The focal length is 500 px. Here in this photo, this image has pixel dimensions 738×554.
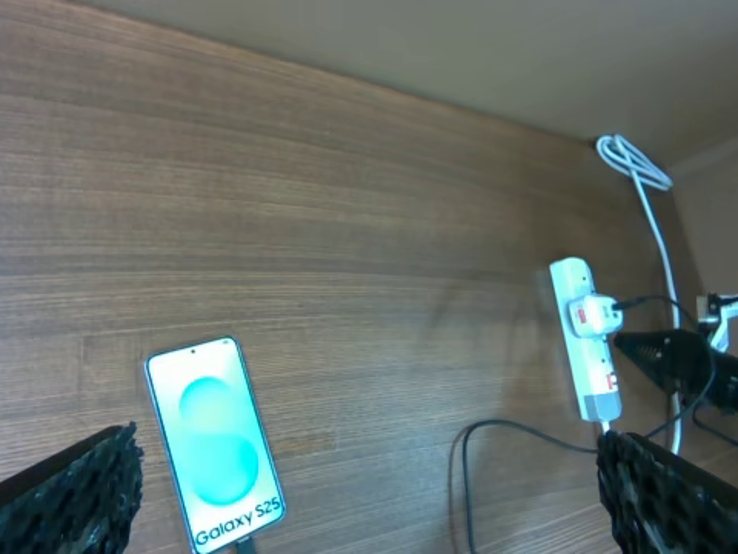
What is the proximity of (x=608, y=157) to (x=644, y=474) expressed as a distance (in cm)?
82.8

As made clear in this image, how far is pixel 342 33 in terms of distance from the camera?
19.78 inches

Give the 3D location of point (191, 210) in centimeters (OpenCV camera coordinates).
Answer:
(-14.9, -5.6, 42.1)

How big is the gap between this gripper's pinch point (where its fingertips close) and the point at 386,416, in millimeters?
377

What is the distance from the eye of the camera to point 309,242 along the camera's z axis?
0.472 m

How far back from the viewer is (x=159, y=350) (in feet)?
1.231

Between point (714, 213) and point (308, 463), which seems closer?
point (308, 463)

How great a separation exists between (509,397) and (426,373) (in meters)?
0.116

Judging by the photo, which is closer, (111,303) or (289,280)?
(111,303)

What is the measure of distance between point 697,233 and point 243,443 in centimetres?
87.2

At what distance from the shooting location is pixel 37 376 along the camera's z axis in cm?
33.2

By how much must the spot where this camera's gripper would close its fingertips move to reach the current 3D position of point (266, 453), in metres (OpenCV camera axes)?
(-0.080, 0.102, 0.290)

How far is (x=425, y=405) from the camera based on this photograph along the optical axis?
0.485m

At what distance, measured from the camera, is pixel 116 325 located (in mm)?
365

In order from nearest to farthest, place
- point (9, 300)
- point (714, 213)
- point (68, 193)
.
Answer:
point (9, 300) < point (68, 193) < point (714, 213)

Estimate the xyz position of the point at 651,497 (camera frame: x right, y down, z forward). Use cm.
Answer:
(4.8, 3.8, 8.3)

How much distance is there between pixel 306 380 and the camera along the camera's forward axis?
430 millimetres

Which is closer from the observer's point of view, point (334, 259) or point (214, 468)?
point (214, 468)

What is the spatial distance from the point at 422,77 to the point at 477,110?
11.6 centimetres

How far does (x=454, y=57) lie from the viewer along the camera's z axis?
56.1cm

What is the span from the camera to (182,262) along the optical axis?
0.403 m

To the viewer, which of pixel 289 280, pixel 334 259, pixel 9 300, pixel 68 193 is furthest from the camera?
pixel 334 259

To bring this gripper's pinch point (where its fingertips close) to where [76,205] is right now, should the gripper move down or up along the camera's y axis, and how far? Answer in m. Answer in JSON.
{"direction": "up", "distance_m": 0.088}

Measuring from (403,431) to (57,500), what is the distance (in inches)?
16.31

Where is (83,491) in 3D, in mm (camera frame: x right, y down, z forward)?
(-45, 34, 79)

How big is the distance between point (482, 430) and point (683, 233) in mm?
631

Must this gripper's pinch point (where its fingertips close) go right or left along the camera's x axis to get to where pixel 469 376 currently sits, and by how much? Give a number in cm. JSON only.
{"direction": "right", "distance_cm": 10.6}
